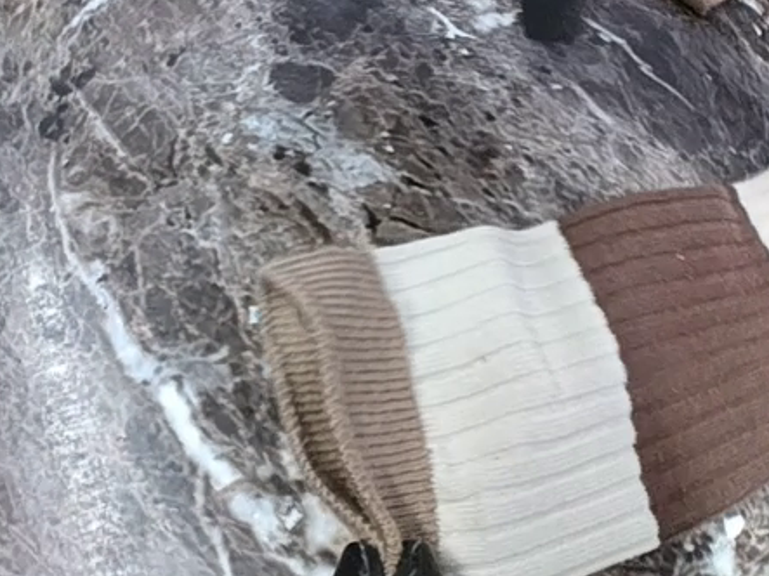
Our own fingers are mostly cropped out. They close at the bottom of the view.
please estimate depth for the ribbed cream fabric @ (518,372)
1: 48 centimetres
2: 5 centimetres
3: 23 centimetres
4: 11 centimetres
4

Side of the ribbed cream fabric @ (518,372) with respect to the end effector: left or right?
1: left
2: right
2

vertical offset of the ribbed cream fabric @ (518,372) from the tool axis in the tool frame?
1: down 2 centimetres
2: up 2 centimetres
2

